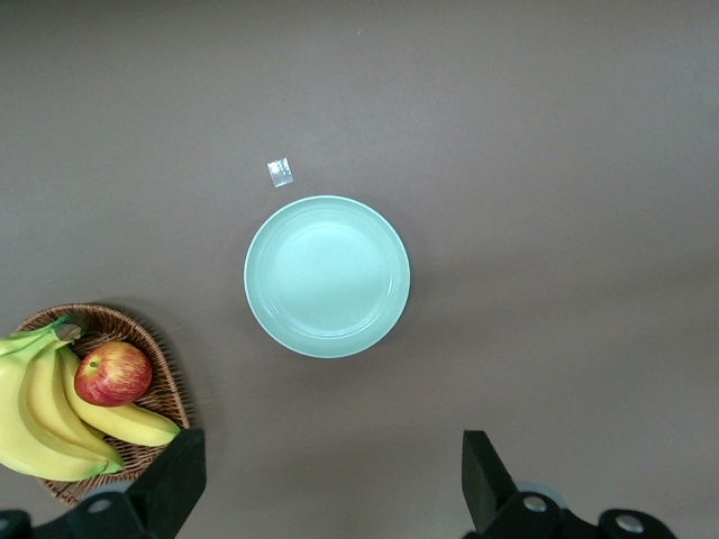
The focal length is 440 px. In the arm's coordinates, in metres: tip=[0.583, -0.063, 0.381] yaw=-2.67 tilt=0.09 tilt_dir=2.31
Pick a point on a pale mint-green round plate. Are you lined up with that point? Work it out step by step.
Pale mint-green round plate: pixel (326, 264)
Where the gripper would land: (347, 270)
Gap right in the image ≈ -0.026 m
Gap up in the image ≈ 0.008 m
Image right, in the arm's axes = (cos(yaw), sin(yaw)) = (cos(-2.67), sin(-2.67)) = (-0.891, -0.454)
Image up, in the arm's axes = (-sin(yaw), cos(yaw)) = (0.454, -0.891)
Move = gap right × image right + gap up × image up = -0.026 × (-0.891, -0.454) + 0.008 × (0.454, -0.891) = (0.027, 0.005) m
Target = tip + move = (0.583, -0.063) + (0.027, 0.005) = (0.610, -0.058) m
Length of the move = √(0.027² + 0.005²) = 0.027 m
Lined up (within 0.02 m)? 0.027 ≥ 0.02, so no
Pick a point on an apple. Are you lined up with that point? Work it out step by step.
Apple: pixel (114, 375)
Where the gripper would land: (347, 270)
Gap right in the image ≈ -0.262 m
Gap up in the image ≈ -0.102 m
Image right, in the arm's axes = (cos(yaw), sin(yaw)) = (cos(-2.67), sin(-2.67)) = (-0.891, -0.454)
Image up, in the arm's axes = (-sin(yaw), cos(yaw)) = (0.454, -0.891)
Move = gap right × image right + gap up × image up = -0.262 × (-0.891, -0.454) + (-0.102) × (0.454, -0.891) = (0.187, 0.210) m
Target = tip + move = (0.583, -0.063) + (0.187, 0.210) = (0.770, 0.147) m
Length of the move = √(0.187² + 0.210²) = 0.281 m
Lined up (within 0.02 m)? 0.281 ≥ 0.02, so no
